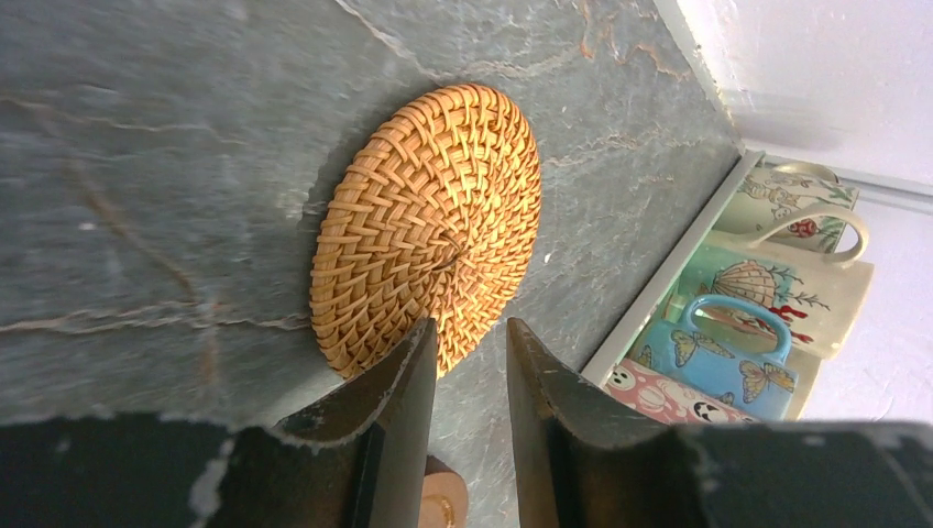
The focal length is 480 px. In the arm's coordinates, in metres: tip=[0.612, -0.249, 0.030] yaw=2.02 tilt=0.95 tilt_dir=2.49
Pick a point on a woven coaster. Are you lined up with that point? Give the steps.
Woven coaster: at (429, 226)
Going straight down, the gripper lands at: (447, 315)
Error right in the picture ≈ -0.006 m
Error up in the picture ≈ 0.033 m
Picture right, in the arm's axes = (cos(yaw), sin(yaw)) = (cos(2.02), sin(2.02)) = (-0.434, 0.901)
Picture up, in the arm's axes = (-sin(yaw), cos(yaw)) = (-0.901, -0.434)
Move = error right × picture right + error up × picture up = -0.006 × (-0.434, 0.901) + 0.033 × (-0.901, -0.434) = (-0.027, -0.020) m
Goal = tip + move = (0.612, -0.249) + (-0.027, -0.020) = (0.585, -0.269) m
Distance to move = √((-0.027)² + (-0.020)²) = 0.034 m
Lined up (within 0.02 m)? 0.034 ≥ 0.02, so no
